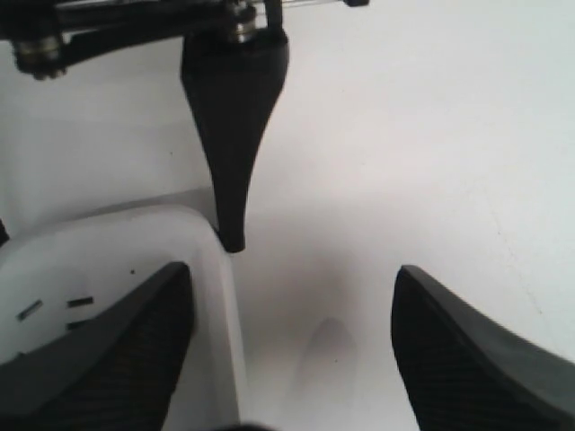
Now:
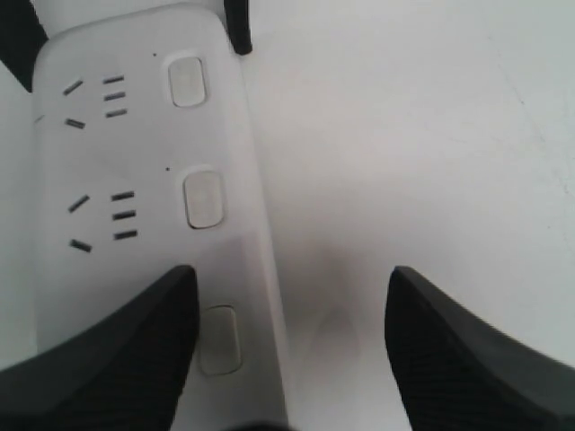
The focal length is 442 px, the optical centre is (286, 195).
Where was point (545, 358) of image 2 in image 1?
on the gripper
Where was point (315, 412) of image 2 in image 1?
out of view
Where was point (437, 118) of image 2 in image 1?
[461, 290]
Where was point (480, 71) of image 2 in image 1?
[507, 230]
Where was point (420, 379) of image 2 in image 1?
on the gripper
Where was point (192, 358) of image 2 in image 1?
on the gripper
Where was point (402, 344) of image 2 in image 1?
on the gripper
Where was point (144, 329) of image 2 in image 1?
on the gripper
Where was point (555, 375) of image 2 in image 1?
on the gripper
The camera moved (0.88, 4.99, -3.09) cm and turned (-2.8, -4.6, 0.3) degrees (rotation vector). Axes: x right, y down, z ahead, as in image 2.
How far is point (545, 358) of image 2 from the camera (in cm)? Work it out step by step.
In image 1: it moves with the camera, so can't triangulate
Estimated depth ≈ 7.3 cm
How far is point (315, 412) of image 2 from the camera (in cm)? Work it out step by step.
In image 1: out of view, so can't triangulate
Estimated depth ≈ 14.2 cm
